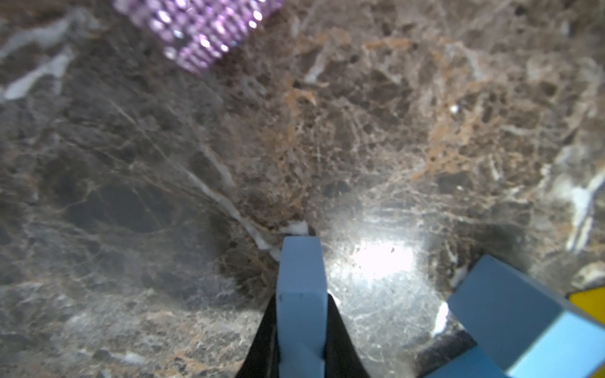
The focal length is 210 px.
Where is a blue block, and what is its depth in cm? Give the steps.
Position in the image: (301, 268)
Edge pixels: (276, 306), (327, 306)
Apparent span = 327 − 276 = 51 px
True span ≈ 1.6 cm
Depth = focal length × true span ÷ apparent span = 210 × 1.6 ÷ 51 = 6.6 cm
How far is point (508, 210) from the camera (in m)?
0.09
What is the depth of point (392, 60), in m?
0.07
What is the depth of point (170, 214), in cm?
8.1
